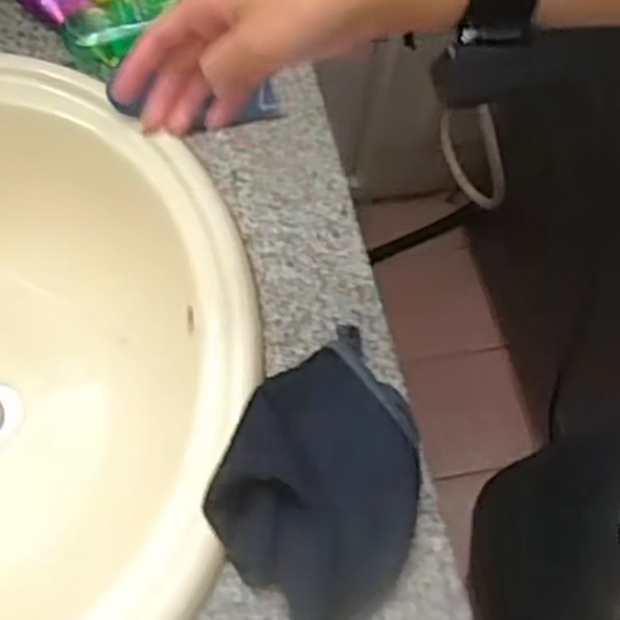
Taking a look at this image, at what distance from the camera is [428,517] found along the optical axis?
0.571m

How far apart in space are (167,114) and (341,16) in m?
0.121

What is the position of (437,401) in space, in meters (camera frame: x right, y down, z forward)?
(0.209, 0.143, 1.415)

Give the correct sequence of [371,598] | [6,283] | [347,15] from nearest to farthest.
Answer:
[347,15]
[371,598]
[6,283]

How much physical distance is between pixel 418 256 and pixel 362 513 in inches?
39.13

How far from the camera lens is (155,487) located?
0.758 m

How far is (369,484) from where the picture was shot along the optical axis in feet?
1.877

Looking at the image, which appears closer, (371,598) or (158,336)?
(371,598)

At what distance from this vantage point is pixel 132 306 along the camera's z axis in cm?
74.8

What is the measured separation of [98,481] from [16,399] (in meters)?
0.099

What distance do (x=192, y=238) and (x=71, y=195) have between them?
14.2cm

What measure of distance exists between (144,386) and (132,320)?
0.060 metres

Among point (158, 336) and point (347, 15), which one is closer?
point (347, 15)

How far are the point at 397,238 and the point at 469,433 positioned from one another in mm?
374

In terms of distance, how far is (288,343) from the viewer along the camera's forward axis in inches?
24.27

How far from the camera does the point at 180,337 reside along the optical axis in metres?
0.759

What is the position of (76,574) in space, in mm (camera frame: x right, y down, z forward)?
(-188, 207, 716)

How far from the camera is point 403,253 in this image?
1.522 meters

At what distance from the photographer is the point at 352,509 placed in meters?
0.566

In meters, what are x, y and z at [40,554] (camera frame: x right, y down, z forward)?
(-0.217, 0.191, 0.713)

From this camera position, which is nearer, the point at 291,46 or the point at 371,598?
the point at 291,46

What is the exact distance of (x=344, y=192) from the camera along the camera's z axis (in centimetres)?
67.5

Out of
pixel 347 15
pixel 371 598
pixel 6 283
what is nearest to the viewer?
pixel 347 15
